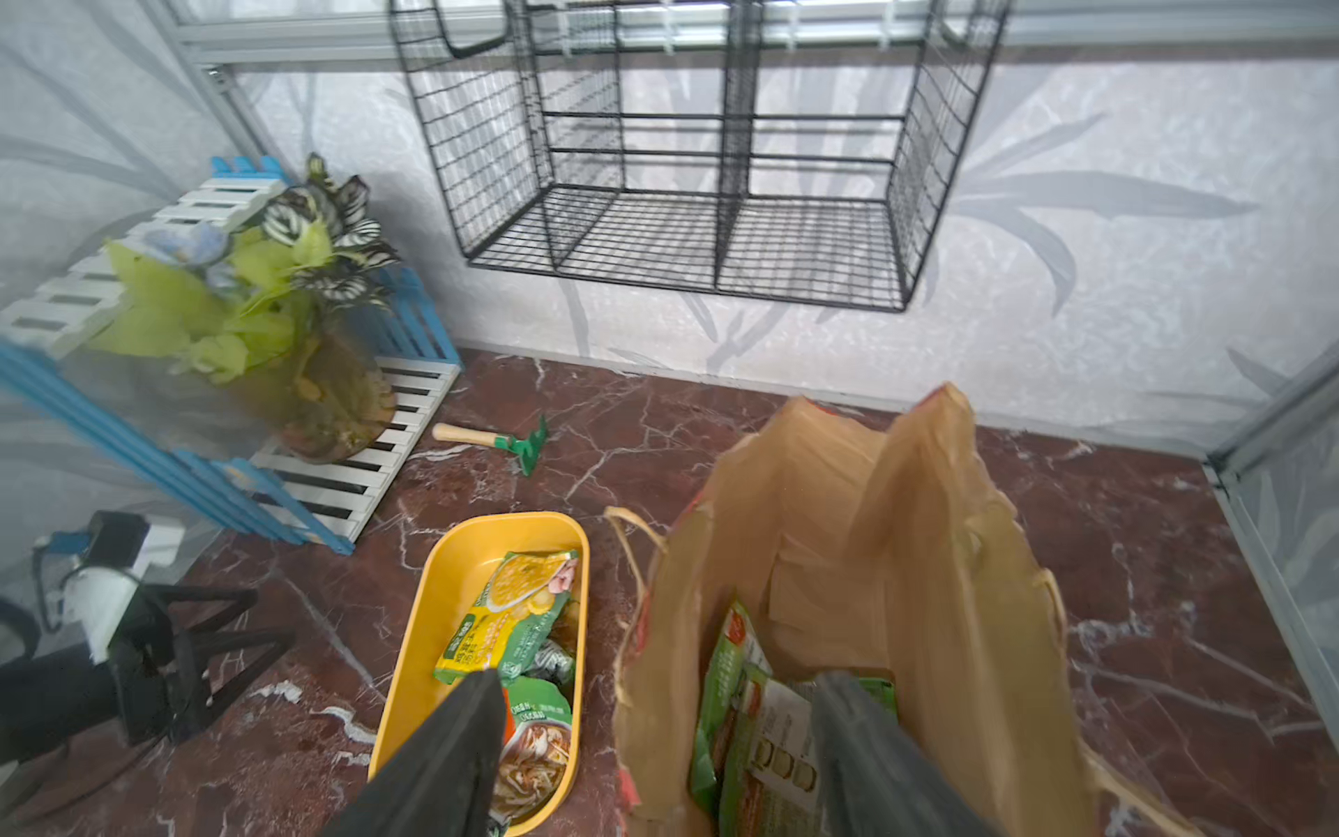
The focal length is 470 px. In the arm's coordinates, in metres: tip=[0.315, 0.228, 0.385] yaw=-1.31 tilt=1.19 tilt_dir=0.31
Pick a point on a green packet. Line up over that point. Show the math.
Green packet: pixel (736, 643)
Going straight down, the gripper lands at: (702, 803)
Offset right in the picture ≈ 0.029 m
Offset up in the picture ≈ 0.089 m
Picture right, in the arm's axes = (cos(yaw), sin(yaw)) = (cos(-1.31), sin(-1.31)) = (0.258, -0.966)
Picture up, in the arm's axes = (-sin(yaw), cos(yaw)) = (0.966, 0.258)
Move = offset right × picture right + offset up × picture up = 0.029 × (0.258, -0.966) + 0.089 × (0.966, 0.258) = (0.093, -0.005) m
Goal = tip + move = (0.315, 0.228) + (0.093, -0.005) = (0.408, 0.223) m
Length of the move = √(0.093² + (-0.005)²) = 0.093 m
Lined up before the move (within 0.02 m)? 0.093 ≥ 0.02, so no
